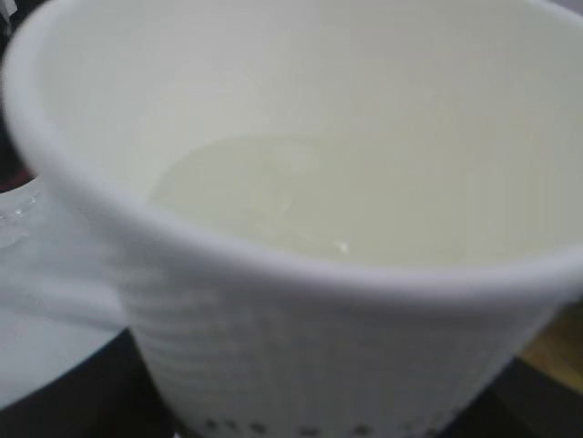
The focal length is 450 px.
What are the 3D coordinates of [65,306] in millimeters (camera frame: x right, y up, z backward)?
(-111, -50, -221)

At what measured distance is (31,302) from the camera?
217mm

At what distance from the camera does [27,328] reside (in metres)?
0.208

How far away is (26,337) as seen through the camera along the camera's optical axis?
205 mm

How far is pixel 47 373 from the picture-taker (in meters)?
0.193

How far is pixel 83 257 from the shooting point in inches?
9.69

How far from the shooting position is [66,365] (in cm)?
19.7

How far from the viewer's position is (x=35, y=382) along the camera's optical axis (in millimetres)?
189

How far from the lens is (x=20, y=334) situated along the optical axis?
205mm

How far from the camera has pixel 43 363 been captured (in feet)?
0.642
